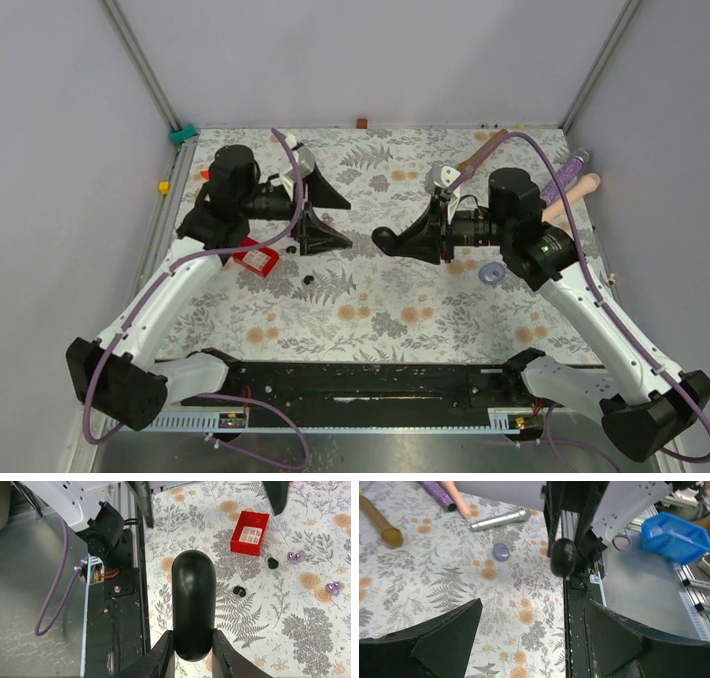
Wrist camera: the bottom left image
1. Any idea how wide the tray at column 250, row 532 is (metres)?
0.066 m.
